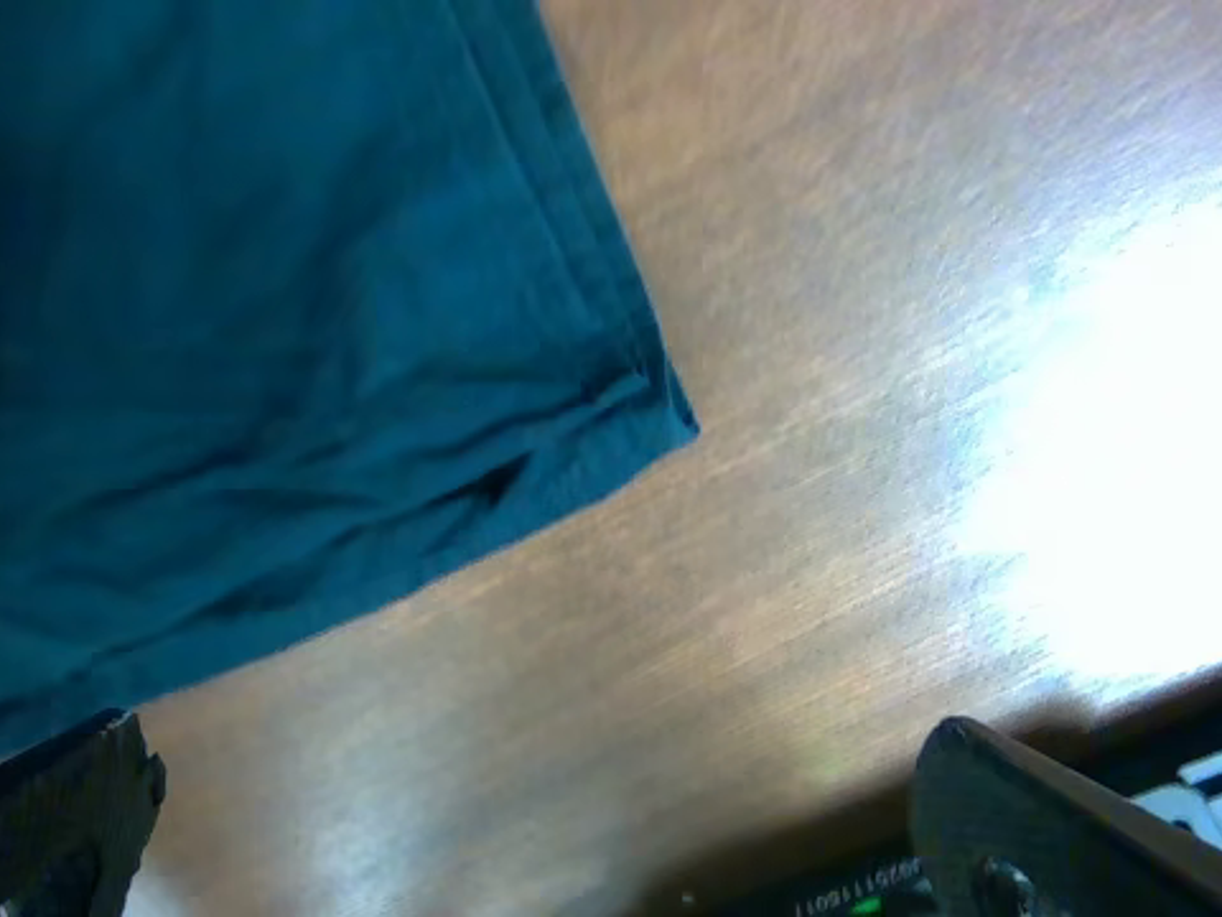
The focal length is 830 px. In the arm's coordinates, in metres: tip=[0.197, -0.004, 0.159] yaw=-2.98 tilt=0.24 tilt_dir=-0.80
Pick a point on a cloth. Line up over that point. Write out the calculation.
Cloth: pixel (192, 332)
Where the gripper would land: (608, 454)
Offset right in the image ≈ -0.134 m
Offset up in the image ≈ 0.033 m
Image right, in the arm's axes = (cos(yaw), sin(yaw)) = (cos(-2.98), sin(-2.98)) = (-0.987, -0.161)
Image up, in the arm's axes = (-sin(yaw), cos(yaw)) = (0.161, -0.987)
Move = offset right × image right + offset up × image up = -0.134 × (-0.987, -0.161) + 0.033 × (0.161, -0.987) = (0.138, -0.011) m
Target = tip + move = (0.197, -0.004) + (0.138, -0.011) = (0.335, -0.015) m
Distance to move = √(0.138² + (-0.011)²) = 0.138 m
Lined up before the move (within 0.02 m)? 0.138 ≥ 0.02, so no
